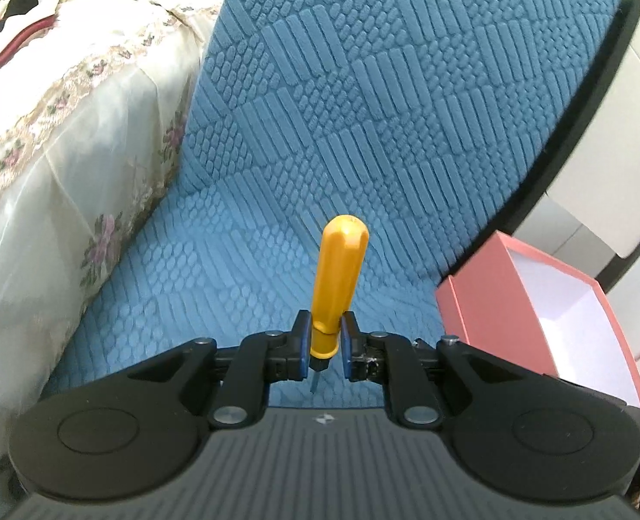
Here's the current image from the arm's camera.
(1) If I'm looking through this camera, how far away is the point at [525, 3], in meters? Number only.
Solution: 0.184
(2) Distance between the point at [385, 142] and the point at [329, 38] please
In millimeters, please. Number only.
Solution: 124
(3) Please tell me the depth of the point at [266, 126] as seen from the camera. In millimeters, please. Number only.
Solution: 312
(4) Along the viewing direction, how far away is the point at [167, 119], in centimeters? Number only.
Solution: 29.6
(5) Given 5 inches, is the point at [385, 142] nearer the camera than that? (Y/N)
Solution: N
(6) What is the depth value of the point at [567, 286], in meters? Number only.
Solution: 0.432
